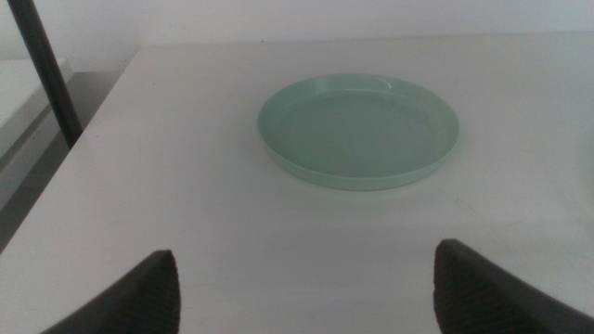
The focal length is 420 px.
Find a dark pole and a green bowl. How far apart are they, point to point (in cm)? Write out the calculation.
Dark pole: at (46, 75), depth ~ 38.2 cm
Green bowl: at (358, 130), depth ~ 41.4 cm
Difference in the image plane ~ 29.1 cm
Depth difference = 41.4 - 38.2 = 3.2 cm
Straight-line distance = sqrt(difference in the image plane**2 + depth difference**2) = sqrt(29.1**2 + 3.2**2) = 29.3 cm
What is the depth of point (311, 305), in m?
0.260
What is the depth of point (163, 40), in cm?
59.8
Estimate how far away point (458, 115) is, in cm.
43.7
